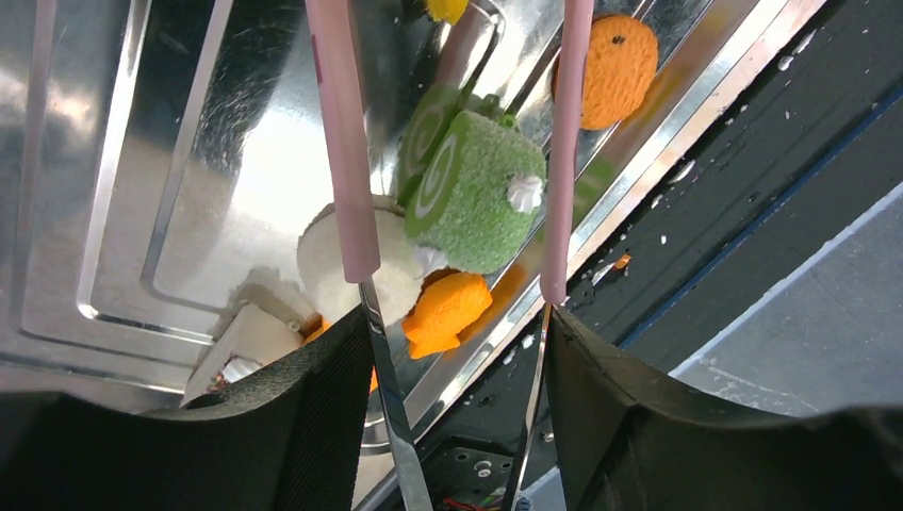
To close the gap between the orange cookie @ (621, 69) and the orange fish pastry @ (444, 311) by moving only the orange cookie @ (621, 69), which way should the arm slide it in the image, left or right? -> left
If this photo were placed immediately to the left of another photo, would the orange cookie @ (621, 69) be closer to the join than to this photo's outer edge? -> yes
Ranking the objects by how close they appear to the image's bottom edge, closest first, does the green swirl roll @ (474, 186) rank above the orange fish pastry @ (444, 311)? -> no
